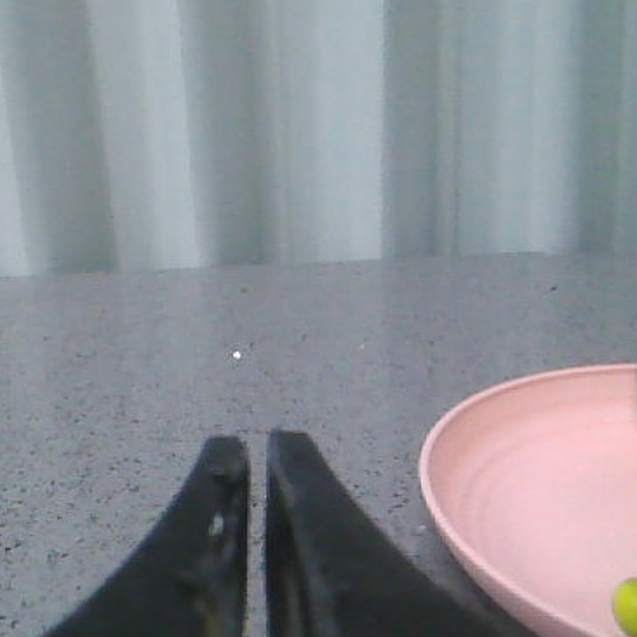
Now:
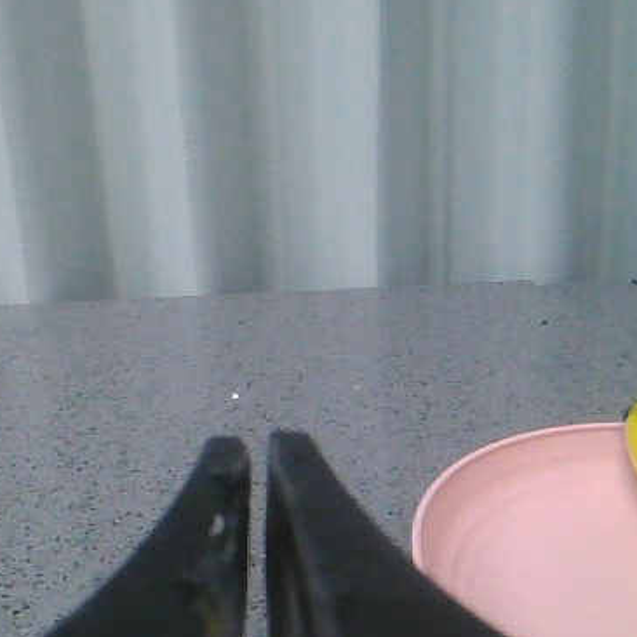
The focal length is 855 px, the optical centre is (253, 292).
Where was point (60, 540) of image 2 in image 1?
[54, 483]
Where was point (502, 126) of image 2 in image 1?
[509, 93]
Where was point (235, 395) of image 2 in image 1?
[237, 354]
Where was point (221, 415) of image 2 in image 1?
[223, 371]
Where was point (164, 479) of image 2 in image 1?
[163, 428]
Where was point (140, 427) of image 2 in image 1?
[139, 382]
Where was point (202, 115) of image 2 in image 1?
[205, 83]
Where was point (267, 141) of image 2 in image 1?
[270, 110]
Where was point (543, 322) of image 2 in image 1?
[553, 289]
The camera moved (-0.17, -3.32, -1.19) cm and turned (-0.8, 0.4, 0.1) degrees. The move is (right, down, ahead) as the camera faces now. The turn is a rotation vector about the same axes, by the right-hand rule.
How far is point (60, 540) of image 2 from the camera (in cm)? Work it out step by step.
Same point in image 1: (54, 483)
Lens distortion: small
Corrected for the turn = (54, 483) rotated by (0.8, -0.4, -0.1) degrees = (49, 471)
Parallax in y = 471 - 540 = -69 px
Pixels from centre = 471 - 292 = 179 px
Depth = (focal length * move down - pixels from centre * move ahead) / parallax = (855 * (-3.32) - 179 * (-1.19)) / (-69) = (-2838.6 - (-213.01)) / (-69) = -2625.59 / (-69) = 38.1 cm
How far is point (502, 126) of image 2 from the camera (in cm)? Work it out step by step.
Same point in image 1: (509, 93)
Lens distortion: small
Corrected for the turn = (509, 93) rotated by (0.8, -0.4, -0.1) degrees = (503, 80)
Parallax in y = 80 - 126 = -46 px
Pixels from centre = 80 - 292 = -212 px
Depth = (focal length * move down - pixels from centre * move ahead) / parallax = (855 * (-3.32) - (-212) * (-1.19)) / (-46) = (-2838.6 - 252.28) / (-46) = -3090.88 / (-46) = 67.2 cm
